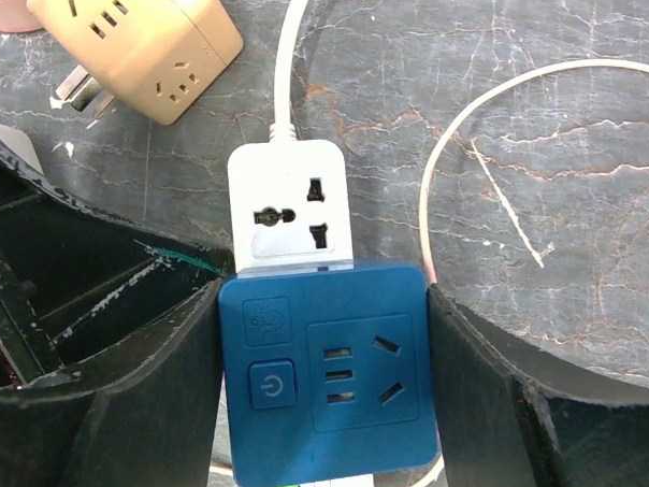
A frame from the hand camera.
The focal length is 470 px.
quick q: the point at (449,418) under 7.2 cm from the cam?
no

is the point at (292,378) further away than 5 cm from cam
yes

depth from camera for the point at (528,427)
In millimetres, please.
I'd estimate 70 mm.

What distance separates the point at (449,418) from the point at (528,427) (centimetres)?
I get 4.8 cm.

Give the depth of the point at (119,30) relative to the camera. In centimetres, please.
The depth is 17.7 cm.

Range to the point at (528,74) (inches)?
I'd estimate 8.5 in.

